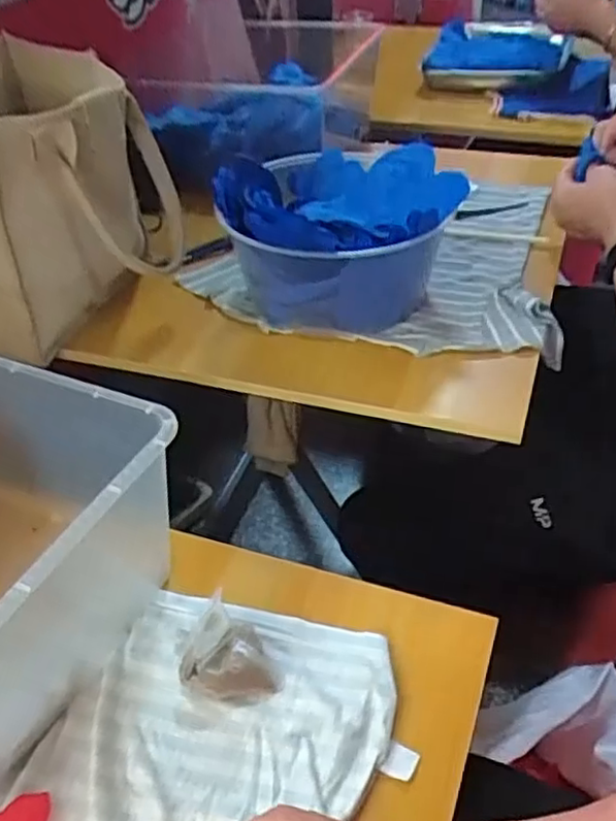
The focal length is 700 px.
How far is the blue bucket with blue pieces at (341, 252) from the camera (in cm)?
69.6
